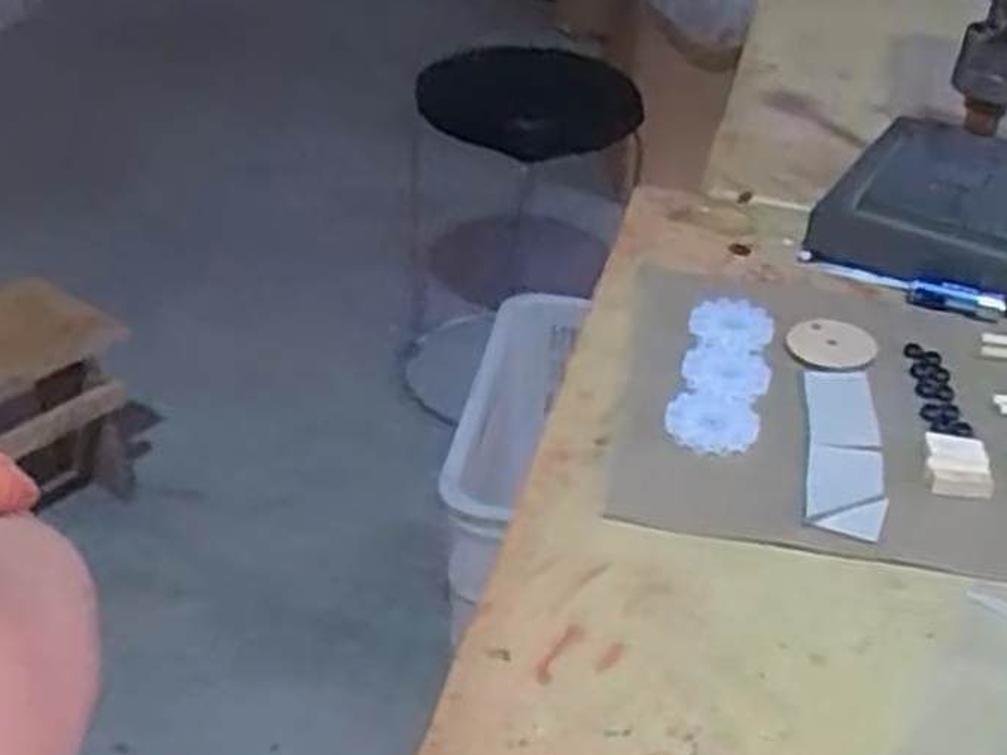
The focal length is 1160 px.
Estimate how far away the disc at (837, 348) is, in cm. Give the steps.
Edge pixels: (785, 337), (877, 354)
Physical size ≈ 4.5 cm
Size in pixels = sqrt((877 - 785)^2 + (354 - 337)^2) = 94 px
Depth = focal length * physical size / size in pixels = 1160 * 4.5 / 94 = 55.5 cm
